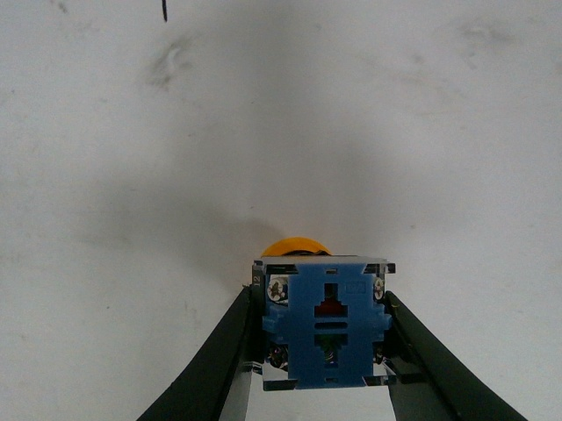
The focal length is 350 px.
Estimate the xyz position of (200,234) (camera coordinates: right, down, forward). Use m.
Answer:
(-0.040, 0.009, 0.175)

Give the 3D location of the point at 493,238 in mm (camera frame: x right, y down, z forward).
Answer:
(113, 12, 186)

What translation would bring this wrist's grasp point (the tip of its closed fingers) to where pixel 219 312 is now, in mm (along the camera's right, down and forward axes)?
(-39, 26, 69)

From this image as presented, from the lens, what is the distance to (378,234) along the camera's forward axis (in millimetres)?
182

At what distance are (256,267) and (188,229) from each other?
89 mm

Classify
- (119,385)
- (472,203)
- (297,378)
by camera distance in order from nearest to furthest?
(297,378) → (119,385) → (472,203)

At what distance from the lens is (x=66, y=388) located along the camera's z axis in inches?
6.38

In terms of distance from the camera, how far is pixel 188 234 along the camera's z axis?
174 mm

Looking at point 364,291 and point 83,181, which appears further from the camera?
point 83,181

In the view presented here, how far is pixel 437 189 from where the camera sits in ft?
0.614

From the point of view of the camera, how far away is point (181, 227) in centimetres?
17.5

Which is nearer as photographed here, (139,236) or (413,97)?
(139,236)

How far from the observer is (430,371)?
0.228ft

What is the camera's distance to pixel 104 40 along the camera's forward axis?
0.601 ft

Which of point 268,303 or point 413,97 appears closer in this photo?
point 268,303

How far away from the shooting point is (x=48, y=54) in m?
0.180

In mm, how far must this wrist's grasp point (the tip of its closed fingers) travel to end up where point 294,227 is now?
78

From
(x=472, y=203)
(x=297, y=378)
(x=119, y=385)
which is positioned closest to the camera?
(x=297, y=378)

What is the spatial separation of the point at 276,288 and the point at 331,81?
13.9 centimetres

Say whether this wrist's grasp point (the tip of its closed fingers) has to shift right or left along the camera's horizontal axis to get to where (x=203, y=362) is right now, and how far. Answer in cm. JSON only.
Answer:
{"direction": "left", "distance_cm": 2.4}

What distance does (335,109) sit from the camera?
7.42 inches

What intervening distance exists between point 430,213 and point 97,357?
181mm

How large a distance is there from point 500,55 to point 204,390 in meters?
0.232

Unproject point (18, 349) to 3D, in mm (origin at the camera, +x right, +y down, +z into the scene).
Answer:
(-124, 63, 163)

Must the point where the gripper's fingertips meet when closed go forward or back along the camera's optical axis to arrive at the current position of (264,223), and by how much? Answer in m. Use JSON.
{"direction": "forward", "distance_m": 0.076}

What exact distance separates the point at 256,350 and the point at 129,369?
0.359ft

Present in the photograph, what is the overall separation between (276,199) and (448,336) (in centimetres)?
11.3
